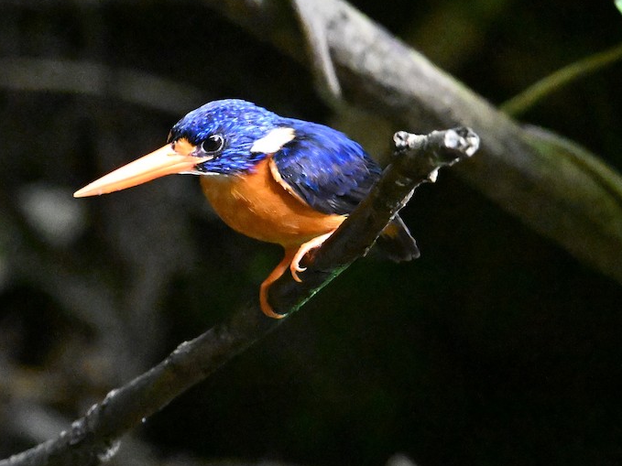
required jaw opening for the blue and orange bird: 6 cm
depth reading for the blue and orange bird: 43 cm
